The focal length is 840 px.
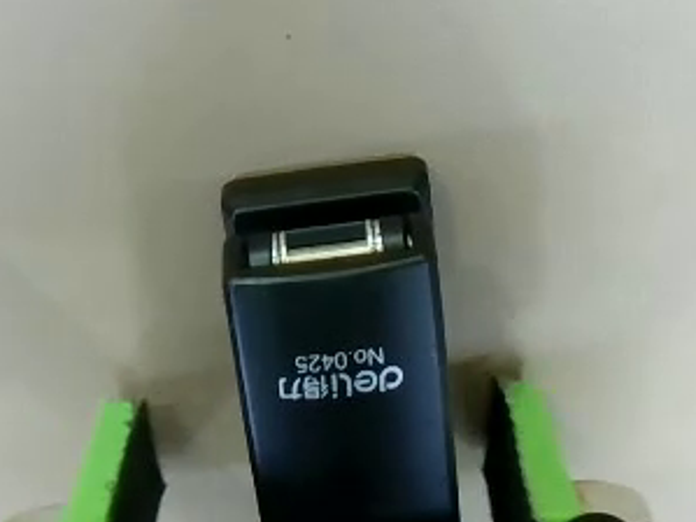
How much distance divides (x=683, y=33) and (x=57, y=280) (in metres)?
0.115

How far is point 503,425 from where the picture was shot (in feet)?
0.463

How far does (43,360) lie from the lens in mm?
152

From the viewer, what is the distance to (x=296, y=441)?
120 mm

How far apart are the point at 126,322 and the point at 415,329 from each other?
58 millimetres

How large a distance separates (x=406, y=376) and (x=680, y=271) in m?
0.063

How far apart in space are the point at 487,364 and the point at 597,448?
3.4cm

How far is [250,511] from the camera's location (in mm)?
170

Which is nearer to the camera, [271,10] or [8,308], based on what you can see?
[271,10]

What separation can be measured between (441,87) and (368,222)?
26 mm

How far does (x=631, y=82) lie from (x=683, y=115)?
0.038 feet

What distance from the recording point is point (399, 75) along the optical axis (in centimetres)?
13.0

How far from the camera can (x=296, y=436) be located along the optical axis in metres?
0.119

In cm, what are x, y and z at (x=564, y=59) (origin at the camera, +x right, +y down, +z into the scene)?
(3.5, -3.1, 12.9)

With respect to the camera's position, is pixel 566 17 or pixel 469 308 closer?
pixel 566 17

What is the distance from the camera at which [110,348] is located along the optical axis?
0.151 m

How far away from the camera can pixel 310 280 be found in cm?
11.2

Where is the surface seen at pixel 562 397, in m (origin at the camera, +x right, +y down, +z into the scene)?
(0.042, 0.027, 0.160)

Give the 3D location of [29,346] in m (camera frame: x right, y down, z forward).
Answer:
(-0.059, 0.017, 0.150)

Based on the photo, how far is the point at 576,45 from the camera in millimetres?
128
